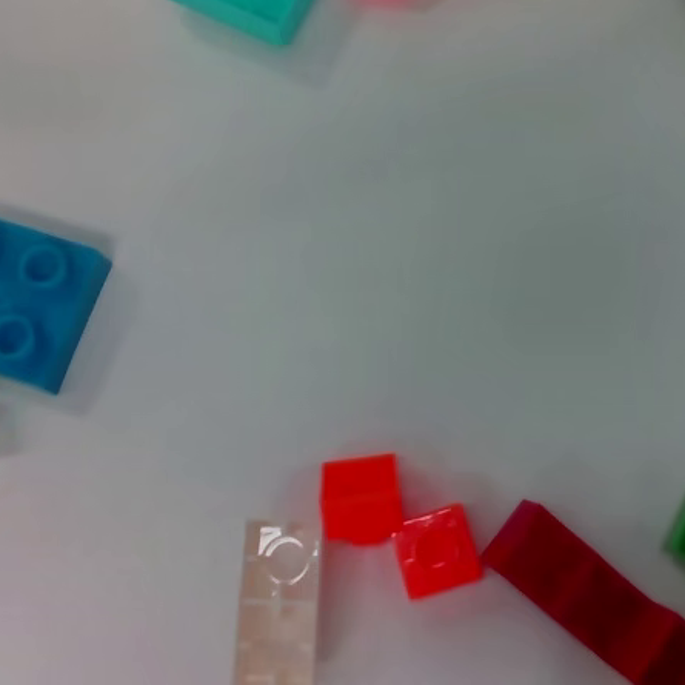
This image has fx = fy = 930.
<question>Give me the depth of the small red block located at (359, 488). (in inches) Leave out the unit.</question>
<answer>7.3</answer>
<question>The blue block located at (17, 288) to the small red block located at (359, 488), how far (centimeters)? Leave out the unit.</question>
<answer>8.3</answer>
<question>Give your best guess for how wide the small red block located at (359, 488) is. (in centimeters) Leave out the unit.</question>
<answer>1.5</answer>
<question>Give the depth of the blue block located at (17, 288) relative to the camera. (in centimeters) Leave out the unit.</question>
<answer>19.6</answer>
